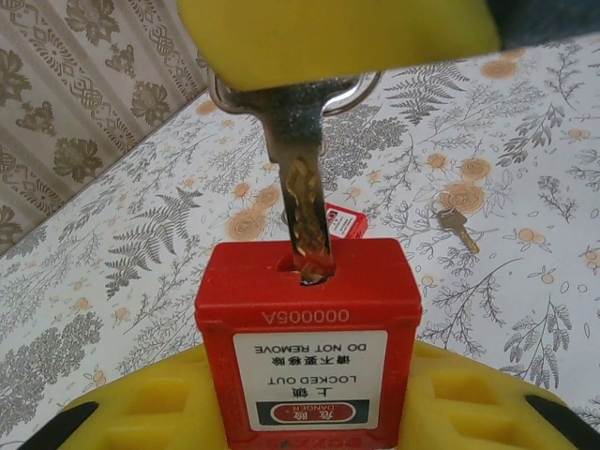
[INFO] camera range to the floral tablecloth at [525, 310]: 27.2 centimeters
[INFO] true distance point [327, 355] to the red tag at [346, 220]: 28.0 centimeters
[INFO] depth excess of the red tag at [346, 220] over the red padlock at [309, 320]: 28.1 centimeters
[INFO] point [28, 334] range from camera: 37.9 centimeters
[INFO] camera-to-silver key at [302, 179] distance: 6.3 centimeters
